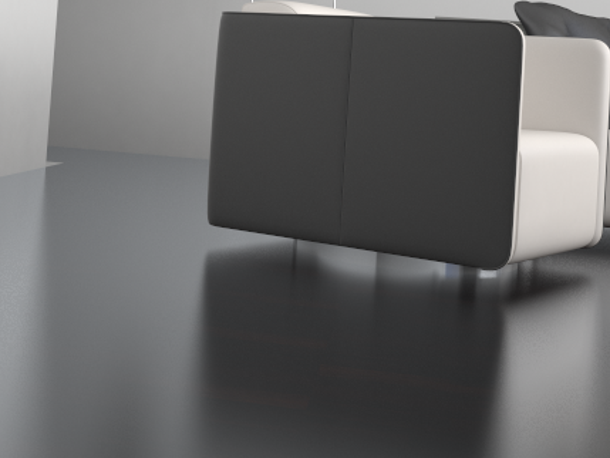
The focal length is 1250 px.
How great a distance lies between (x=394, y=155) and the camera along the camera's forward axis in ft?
10.9

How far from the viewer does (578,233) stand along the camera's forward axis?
11.9ft

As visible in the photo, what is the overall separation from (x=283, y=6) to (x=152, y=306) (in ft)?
4.05

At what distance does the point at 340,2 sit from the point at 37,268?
13.9 ft

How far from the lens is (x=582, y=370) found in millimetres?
2388

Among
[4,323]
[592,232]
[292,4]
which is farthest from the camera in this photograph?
[592,232]

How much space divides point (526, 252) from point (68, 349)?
4.93 ft

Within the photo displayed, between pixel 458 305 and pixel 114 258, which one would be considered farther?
pixel 114 258

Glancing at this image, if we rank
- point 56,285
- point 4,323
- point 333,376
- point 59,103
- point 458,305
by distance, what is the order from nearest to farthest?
point 333,376 → point 4,323 → point 56,285 → point 458,305 → point 59,103

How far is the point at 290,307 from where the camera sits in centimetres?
272

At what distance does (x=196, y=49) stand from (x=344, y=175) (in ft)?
12.2

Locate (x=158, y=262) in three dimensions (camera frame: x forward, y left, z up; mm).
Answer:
(3171, 366, -84)

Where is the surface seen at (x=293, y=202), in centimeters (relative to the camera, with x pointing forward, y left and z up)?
(346, 3, 7)

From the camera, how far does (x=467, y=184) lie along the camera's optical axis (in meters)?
3.22

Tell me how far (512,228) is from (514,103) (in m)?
0.30

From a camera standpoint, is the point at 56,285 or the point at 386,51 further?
the point at 386,51

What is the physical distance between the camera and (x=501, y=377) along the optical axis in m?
2.26

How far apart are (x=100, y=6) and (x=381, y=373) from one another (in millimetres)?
5153

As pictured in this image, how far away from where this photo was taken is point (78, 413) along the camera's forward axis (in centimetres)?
177

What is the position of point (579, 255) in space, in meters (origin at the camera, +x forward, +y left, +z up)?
(4.09, -0.84, -0.07)

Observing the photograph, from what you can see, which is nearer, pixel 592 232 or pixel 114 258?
pixel 114 258

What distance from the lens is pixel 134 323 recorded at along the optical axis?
7.89 feet

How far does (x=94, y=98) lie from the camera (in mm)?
7032
